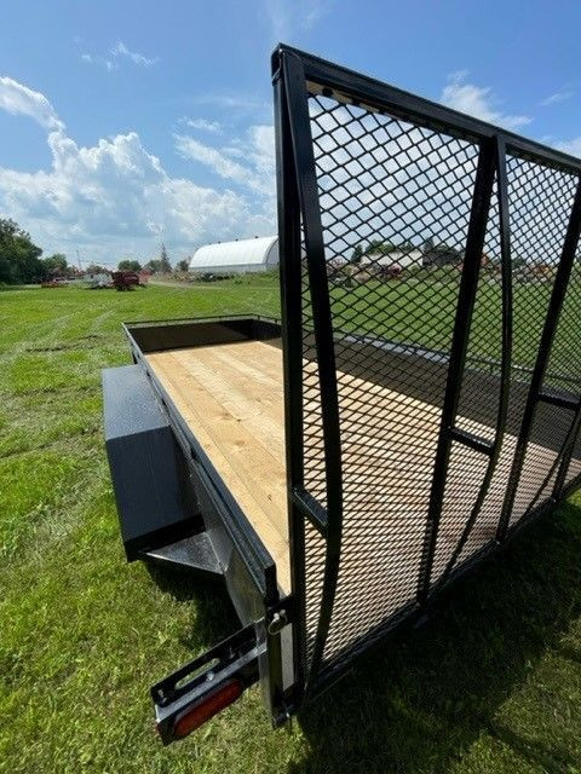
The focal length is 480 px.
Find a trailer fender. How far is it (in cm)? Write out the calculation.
Location: (144, 465)
Edge pixels: (122, 368), (161, 544)
Span in the image = √((161 - 122)² + (544 - 368)²) = 180 px
Actual span ≈ 82.2 cm
Distance = focal length · actual span / span in the image = 480 · 82.2 / 180 = 219.2 cm
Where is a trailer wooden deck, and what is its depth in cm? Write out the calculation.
Location: (259, 463)
Edge pixels: (147, 358), (517, 510)
Span in the image = √((517 - 147)² + (510 - 358)²) = 400 px
Actual span ≈ 184.1 cm
Distance = focal length · actual span / span in the image = 480 · 184.1 / 400 = 220.9 cm
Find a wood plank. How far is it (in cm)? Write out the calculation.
Location: (235, 438)
Edge pixels: (191, 351), (288, 590)
Span in the image = √((288 - 191)² + (590 - 351)²) = 258 px
Actual span ≈ 143.5 cm
Distance = focal length · actual span / span in the image = 480 · 143.5 / 258 = 267.0 cm
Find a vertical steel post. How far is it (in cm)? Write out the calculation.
Location: (292, 357)
Edge pixels: (277, 52), (301, 695)
Span in the image = √((301 - 277)² + (695 - 52)²) = 643 px
Actual span ≈ 142.9 cm
Distance = focal length · actual span / span in the image = 480 · 142.9 / 643 = 106.7 cm
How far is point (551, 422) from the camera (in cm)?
200.0
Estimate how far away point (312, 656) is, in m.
1.48
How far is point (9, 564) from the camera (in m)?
2.68
